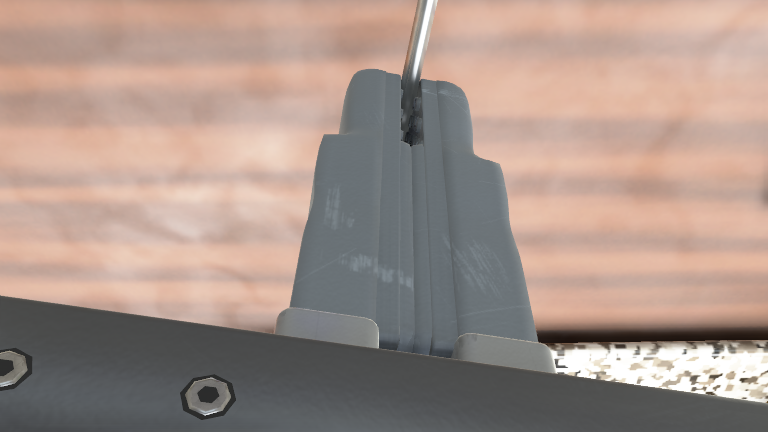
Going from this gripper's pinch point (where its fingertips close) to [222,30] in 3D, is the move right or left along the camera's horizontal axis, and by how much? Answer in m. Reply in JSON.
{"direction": "left", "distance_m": 0.054}

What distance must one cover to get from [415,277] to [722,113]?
177 mm

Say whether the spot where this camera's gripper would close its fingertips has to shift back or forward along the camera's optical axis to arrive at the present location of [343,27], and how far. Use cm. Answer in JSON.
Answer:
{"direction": "forward", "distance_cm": 5.9}

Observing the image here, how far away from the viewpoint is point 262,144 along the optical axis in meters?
0.24

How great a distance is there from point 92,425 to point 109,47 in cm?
18.7

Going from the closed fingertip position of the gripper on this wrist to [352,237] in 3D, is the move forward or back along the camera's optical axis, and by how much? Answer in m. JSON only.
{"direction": "back", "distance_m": 0.056}

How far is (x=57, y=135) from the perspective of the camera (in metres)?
0.24

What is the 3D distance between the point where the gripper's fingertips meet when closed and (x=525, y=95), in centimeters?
8.7

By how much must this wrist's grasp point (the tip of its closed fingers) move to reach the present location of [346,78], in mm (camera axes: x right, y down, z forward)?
(-15, -26, 70)

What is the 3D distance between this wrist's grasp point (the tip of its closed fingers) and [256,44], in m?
0.08

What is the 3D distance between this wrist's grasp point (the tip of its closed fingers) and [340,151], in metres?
0.04

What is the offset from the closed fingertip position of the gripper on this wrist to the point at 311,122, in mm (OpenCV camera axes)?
(-28, -13, 80)

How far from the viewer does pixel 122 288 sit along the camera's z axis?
0.28 m

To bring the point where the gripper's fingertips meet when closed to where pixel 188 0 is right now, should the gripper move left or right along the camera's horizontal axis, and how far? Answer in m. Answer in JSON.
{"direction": "left", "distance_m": 0.063}

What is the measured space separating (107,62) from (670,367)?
9.76 inches

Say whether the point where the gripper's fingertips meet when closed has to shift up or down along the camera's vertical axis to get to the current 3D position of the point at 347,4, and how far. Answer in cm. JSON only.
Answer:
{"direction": "up", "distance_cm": 4.5}

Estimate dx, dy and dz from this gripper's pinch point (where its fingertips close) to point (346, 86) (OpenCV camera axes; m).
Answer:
(-0.016, -0.024, 0.071)

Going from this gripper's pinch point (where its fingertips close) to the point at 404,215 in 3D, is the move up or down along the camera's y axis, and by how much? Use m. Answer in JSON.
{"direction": "down", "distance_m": 0.019}

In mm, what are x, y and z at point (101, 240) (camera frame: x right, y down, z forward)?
(-111, 10, 266)

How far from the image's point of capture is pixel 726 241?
0.855 feet
